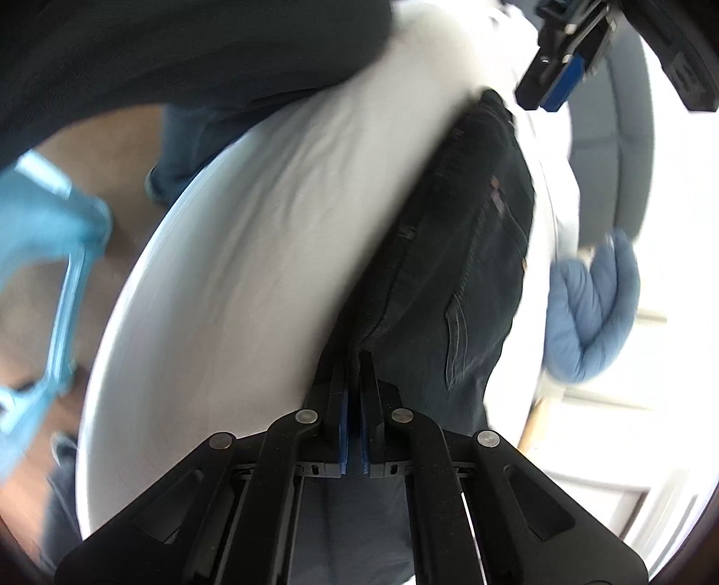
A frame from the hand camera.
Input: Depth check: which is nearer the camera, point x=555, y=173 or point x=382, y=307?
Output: Point x=382, y=307.
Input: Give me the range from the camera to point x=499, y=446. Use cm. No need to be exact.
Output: 6 cm.
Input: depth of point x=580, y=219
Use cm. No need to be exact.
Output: 108 cm.
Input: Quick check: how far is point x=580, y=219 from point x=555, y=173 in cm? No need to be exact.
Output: 58 cm.
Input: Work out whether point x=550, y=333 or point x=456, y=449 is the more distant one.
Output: Point x=550, y=333.
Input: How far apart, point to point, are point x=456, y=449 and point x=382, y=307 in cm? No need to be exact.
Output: 8 cm.
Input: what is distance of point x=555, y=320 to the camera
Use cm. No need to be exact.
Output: 71 cm.
